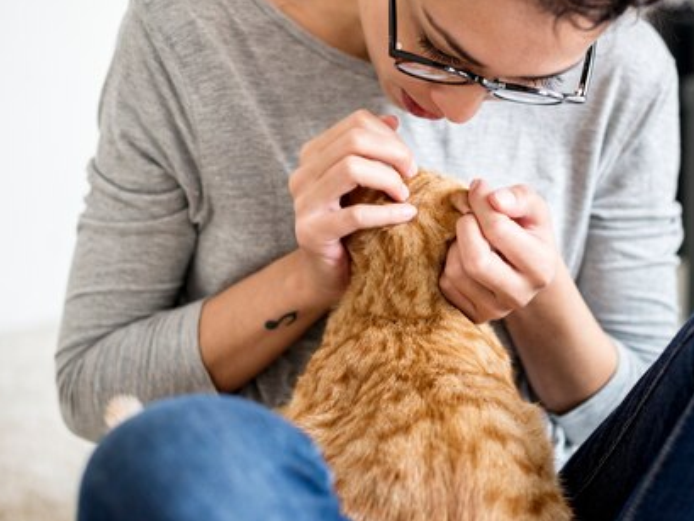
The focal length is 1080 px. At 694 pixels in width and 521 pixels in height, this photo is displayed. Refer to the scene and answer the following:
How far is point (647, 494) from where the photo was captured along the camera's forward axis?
851 millimetres

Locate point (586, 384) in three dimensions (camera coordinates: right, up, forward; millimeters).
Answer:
(254, -132, 1139)

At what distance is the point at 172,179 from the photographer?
1.15 meters

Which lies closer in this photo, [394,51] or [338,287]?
[394,51]

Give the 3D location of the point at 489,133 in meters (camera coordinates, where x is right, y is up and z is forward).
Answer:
(0.15, 0.14, 1.16)

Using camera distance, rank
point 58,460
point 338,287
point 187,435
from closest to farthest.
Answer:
point 187,435
point 338,287
point 58,460

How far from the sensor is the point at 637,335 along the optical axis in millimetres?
1238

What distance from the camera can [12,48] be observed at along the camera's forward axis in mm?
2367

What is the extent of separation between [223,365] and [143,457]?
1.26 feet

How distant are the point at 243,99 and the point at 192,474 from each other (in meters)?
0.49

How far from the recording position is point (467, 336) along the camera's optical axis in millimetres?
1025

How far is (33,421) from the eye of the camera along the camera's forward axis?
2293 millimetres

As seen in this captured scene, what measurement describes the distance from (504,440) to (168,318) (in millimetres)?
409

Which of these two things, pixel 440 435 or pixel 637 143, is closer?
pixel 440 435

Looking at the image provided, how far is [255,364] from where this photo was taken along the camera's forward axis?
1.14 m

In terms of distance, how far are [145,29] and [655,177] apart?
58 cm

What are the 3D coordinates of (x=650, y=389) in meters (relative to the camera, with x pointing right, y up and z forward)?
(0.26, -0.11, 0.93)

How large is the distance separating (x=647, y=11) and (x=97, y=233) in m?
0.60

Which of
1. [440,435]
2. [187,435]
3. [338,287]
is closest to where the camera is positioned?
[187,435]

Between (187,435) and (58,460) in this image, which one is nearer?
(187,435)

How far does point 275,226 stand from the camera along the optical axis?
1.17 metres

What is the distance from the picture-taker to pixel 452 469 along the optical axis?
2.84ft

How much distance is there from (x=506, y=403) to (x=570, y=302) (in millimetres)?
158
